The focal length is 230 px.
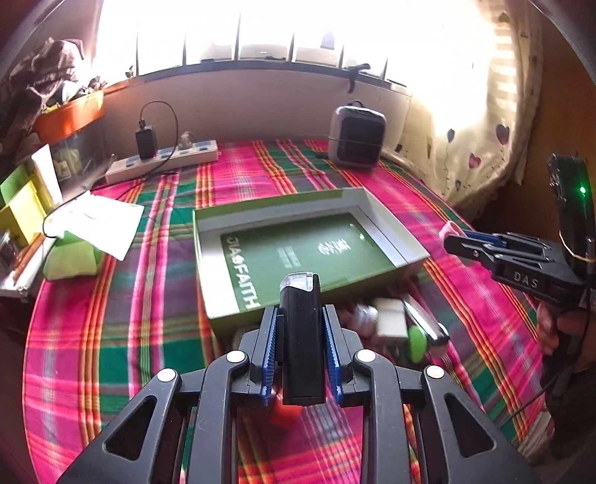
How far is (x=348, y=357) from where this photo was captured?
7.6 cm

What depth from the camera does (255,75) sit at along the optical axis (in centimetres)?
44.9

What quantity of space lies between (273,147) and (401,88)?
1.510ft

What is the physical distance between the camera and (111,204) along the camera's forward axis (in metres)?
0.253

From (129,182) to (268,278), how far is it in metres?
0.367

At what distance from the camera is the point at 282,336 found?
0.326 feet

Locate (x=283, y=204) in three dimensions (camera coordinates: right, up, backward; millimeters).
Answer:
(-18, 63, -293)

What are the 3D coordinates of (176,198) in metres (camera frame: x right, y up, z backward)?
(-0.189, 0.086, -0.316)

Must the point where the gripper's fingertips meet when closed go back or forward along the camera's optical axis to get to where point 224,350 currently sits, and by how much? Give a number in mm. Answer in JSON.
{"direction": "forward", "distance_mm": 45}

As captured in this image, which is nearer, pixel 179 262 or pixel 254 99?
pixel 179 262

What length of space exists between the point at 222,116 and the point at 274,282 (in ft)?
1.668

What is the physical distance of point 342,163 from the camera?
0.454m

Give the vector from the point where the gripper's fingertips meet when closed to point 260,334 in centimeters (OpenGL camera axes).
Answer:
(-1.5, 0.1, 4.0)

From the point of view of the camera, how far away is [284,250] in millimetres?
263

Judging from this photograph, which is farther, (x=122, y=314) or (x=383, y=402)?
(x=122, y=314)

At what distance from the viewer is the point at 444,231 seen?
0.639 ft

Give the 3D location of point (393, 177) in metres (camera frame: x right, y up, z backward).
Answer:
(0.224, 0.177, -0.479)

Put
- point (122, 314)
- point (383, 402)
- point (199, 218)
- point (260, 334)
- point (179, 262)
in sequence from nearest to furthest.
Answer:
point (383, 402) < point (260, 334) < point (122, 314) < point (179, 262) < point (199, 218)

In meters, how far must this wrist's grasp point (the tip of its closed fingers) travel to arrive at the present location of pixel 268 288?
0.097

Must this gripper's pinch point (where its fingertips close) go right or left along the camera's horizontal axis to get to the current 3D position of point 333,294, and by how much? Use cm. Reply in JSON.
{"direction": "right", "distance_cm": 3.2}

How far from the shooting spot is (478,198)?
0.543 meters

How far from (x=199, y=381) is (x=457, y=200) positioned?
0.728 meters

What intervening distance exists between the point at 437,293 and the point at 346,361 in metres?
0.230

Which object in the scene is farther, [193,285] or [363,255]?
[363,255]

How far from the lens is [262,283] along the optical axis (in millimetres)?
227

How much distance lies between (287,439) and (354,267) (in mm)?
192

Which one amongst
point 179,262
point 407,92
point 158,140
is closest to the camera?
point 179,262
